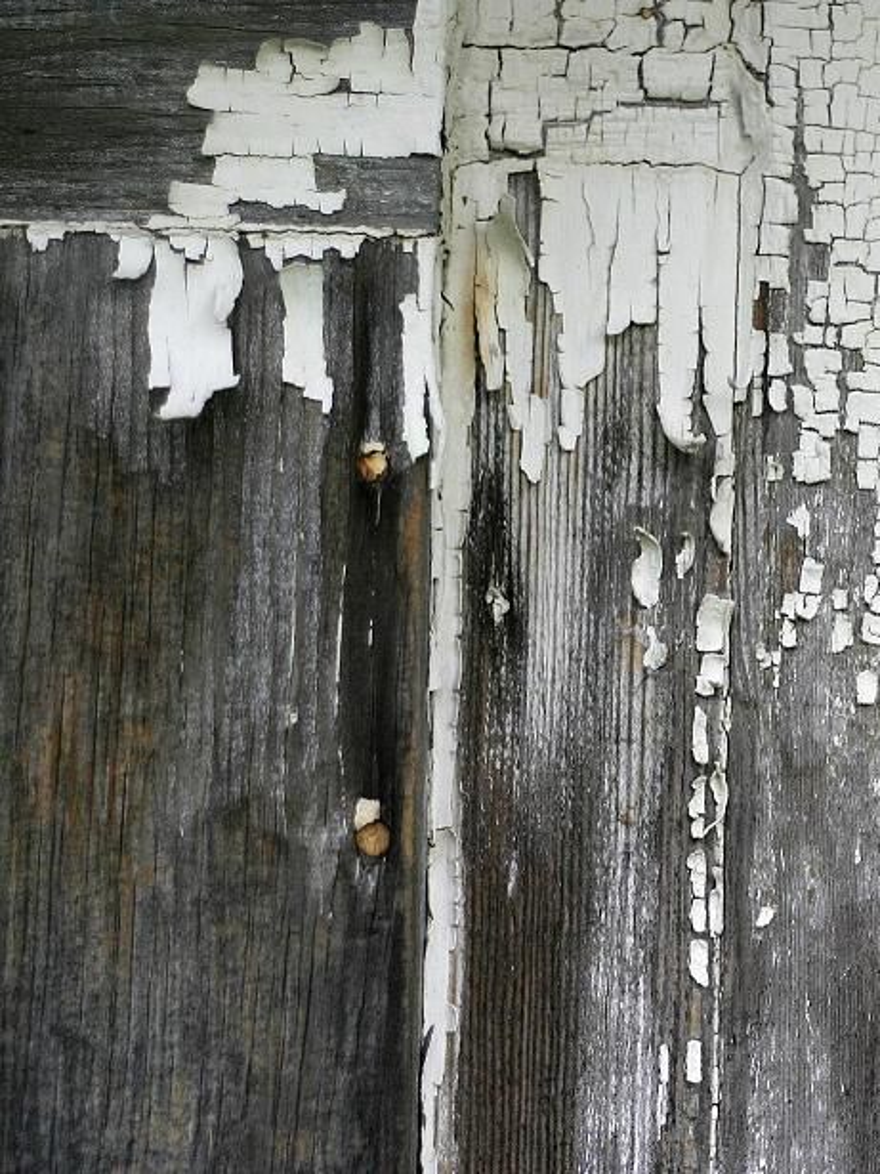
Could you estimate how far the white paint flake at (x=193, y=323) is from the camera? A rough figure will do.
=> 45 cm.
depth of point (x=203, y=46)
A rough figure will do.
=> 46 cm.
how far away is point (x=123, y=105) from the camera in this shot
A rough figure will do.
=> 46 cm.
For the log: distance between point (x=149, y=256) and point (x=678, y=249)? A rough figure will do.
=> 16 cm.
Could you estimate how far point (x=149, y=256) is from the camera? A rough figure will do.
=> 45 cm.
